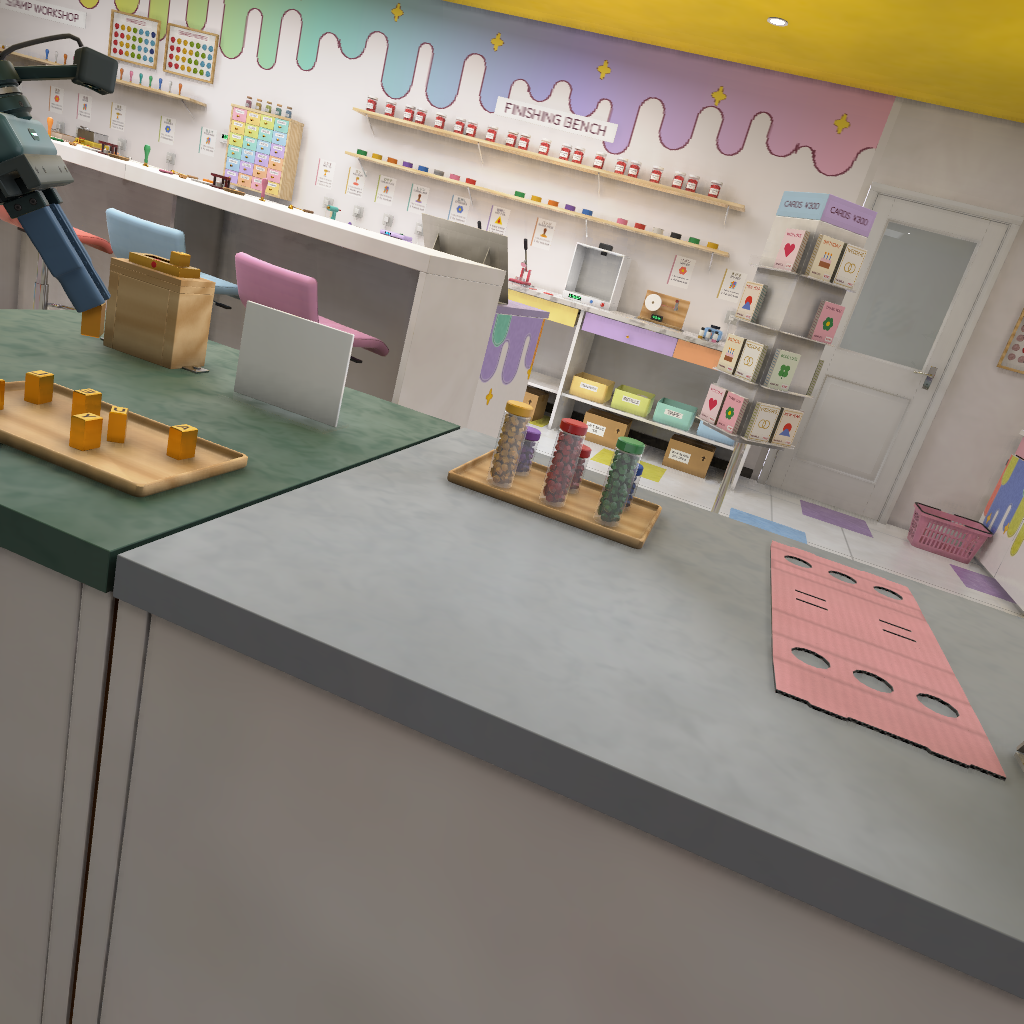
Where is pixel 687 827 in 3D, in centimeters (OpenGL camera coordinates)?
(9.2, -16.5, -40.5)

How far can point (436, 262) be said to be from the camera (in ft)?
8.52

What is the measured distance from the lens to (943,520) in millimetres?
4810

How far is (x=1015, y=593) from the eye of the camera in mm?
4190

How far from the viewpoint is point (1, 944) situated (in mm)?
622

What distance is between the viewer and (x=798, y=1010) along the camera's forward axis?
0.42 m

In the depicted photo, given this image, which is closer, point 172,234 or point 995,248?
point 172,234

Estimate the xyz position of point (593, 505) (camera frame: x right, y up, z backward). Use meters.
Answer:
(0.088, 0.007, -0.837)

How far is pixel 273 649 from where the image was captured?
46.1 cm

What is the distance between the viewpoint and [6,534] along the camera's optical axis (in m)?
0.51

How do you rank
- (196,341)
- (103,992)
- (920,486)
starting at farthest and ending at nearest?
(920,486) > (196,341) > (103,992)

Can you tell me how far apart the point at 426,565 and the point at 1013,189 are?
218.57 inches

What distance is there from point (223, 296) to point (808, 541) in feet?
10.96

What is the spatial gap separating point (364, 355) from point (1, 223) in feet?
7.82

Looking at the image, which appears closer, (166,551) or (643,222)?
(166,551)

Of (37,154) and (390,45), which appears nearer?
(37,154)

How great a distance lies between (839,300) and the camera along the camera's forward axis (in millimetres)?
3239

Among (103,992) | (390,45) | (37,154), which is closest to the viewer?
(37,154)

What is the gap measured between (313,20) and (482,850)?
6.74 metres

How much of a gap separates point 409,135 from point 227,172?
1516 millimetres

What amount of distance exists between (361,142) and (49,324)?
557.8 centimetres

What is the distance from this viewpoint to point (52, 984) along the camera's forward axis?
0.61m

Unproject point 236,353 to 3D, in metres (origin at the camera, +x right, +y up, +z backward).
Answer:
(-0.387, 0.223, -1.088)
